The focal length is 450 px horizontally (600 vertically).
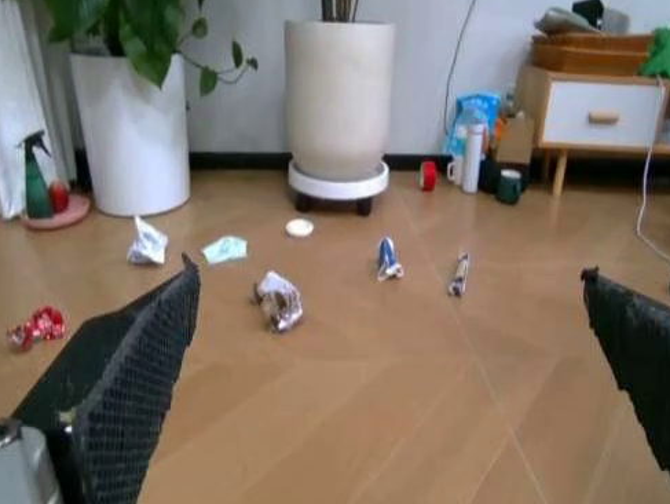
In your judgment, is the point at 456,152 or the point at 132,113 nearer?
the point at 132,113

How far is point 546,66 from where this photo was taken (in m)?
1.88

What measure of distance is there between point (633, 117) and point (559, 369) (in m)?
1.24

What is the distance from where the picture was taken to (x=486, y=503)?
70.6cm

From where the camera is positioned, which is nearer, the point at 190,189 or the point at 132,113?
the point at 132,113

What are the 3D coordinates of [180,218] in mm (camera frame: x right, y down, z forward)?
(-556, -91, 1610)

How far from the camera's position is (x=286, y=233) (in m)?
1.52

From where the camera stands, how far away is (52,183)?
61.97 inches

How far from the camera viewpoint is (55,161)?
63.94 inches

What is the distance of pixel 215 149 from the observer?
82.45 inches

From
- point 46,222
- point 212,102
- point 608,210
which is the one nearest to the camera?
point 46,222

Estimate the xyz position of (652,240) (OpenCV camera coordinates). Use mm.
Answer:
(1148, -32, 1560)

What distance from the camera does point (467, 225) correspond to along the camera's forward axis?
1.62 meters

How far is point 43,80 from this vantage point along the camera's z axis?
155.2 cm

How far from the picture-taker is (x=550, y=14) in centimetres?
177.9

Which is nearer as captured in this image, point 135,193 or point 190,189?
point 135,193

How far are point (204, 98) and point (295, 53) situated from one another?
654 millimetres

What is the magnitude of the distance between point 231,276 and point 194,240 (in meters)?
0.27

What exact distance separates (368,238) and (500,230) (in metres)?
0.50

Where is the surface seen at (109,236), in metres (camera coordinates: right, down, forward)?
(-0.746, -0.039, 1.470)

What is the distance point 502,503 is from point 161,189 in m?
1.38

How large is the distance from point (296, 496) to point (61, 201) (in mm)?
1342

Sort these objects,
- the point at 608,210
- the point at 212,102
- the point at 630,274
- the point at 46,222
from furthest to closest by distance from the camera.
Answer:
the point at 212,102, the point at 608,210, the point at 46,222, the point at 630,274
